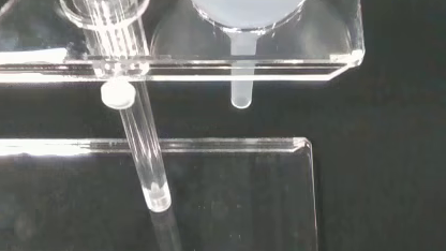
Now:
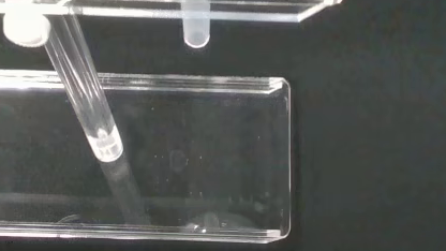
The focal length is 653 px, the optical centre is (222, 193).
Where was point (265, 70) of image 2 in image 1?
[289, 131]
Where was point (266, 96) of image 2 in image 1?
[291, 153]
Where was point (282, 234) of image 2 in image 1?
out of view
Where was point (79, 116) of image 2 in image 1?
[139, 171]
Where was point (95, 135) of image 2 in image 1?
[150, 188]
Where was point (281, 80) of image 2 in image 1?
[303, 140]
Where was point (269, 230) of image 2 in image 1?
out of view
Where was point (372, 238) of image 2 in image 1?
out of view
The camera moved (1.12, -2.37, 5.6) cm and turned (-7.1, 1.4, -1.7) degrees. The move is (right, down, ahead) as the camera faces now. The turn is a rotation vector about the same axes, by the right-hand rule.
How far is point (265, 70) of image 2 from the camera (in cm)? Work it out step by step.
In image 1: (289, 131)
Lens distortion: small
Without the rotation = (289, 131) rotated by (7.1, -1.4, 1.7) degrees = (277, 50)
Shift in y = 50 - 70 = -20 px
Pixels from centre = 50 - 193 = -143 px
Depth = (focal length × move down - pixels from centre × move ahead) / shift = (653 × (-2.37) - (-143) × 5.6) / (-20) = (-1547.61 - (-800.8)) / (-20) = -746.81 / (-20) = 37.3 cm
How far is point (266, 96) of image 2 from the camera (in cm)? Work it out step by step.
In image 1: (291, 153)
Lens distortion: small
Without the rotation = (291, 153) rotated by (7.1, -1.4, 1.7) degrees = (278, 73)
Shift in y = 73 - 96 = -23 px
Pixels from centre = 73 - 193 = -120 px
Depth = (focal length × move down - pixels from centre × move ahead) / shift = (653 × (-2.37) - (-120) × 5.6) / (-23) = (-1547.61 - (-672)) / (-23) = -875.61 / (-23) = 38.1 cm
